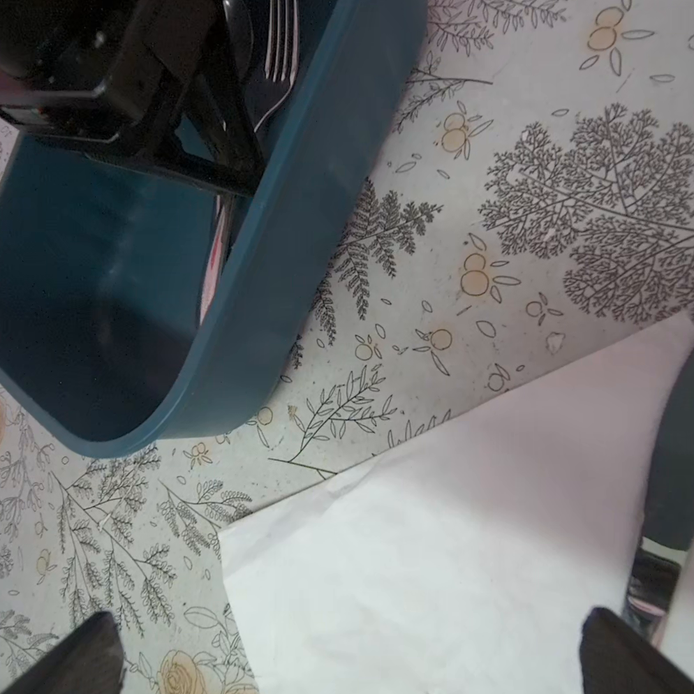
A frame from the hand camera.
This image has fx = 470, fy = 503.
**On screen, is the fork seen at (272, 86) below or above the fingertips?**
The fork seen at (272, 86) appears above the fingertips in the camera image.

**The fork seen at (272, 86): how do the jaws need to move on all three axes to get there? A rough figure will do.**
You'd move 1 inch left, 4 inches up and 9 inches forward.

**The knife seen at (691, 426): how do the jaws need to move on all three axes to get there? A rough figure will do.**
You'd move 4 inches right, 0 inches up and 2 inches forward.

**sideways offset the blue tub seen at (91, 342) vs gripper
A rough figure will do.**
About 6 inches left, I think.

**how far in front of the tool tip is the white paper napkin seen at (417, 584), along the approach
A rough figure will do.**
Around 2 inches forward.

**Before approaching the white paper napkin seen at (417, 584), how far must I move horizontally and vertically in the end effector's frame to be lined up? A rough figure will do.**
The in-plane displacement from the gripper axis to the white paper napkin seen at (417, 584) amounts to 1 inch right and 2 inches down.

